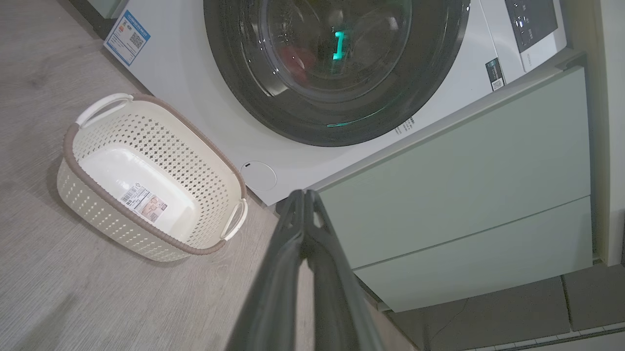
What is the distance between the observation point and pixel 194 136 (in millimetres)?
517

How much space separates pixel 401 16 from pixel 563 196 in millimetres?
690

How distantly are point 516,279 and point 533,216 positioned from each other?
36.1 cm

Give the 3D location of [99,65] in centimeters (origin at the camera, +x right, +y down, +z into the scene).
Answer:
(-51.3, -24.9, 55.6)

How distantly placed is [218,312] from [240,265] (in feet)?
0.401

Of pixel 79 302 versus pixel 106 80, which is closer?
pixel 79 302

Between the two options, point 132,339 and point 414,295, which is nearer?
point 132,339

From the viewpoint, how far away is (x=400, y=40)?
1.558ft

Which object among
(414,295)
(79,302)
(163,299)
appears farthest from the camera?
(414,295)

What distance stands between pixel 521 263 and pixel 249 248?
3.143 ft

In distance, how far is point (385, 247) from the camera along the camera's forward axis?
2.798 ft

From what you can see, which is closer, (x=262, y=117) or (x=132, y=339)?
(x=132, y=339)

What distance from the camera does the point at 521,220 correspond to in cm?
71.2

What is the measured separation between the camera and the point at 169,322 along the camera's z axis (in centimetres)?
43.8

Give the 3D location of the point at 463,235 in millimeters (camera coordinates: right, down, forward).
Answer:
(499, 224, 777)

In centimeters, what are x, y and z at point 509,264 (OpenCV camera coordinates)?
(71.9, 35.4, 84.3)

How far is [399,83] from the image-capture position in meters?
0.495

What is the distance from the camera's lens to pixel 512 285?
3.024ft

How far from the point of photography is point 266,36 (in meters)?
0.514

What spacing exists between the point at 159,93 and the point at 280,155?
1.135ft

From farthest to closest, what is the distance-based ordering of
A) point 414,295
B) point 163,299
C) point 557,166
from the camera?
point 414,295 → point 557,166 → point 163,299

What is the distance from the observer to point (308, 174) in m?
0.689

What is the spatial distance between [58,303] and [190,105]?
0.466 meters
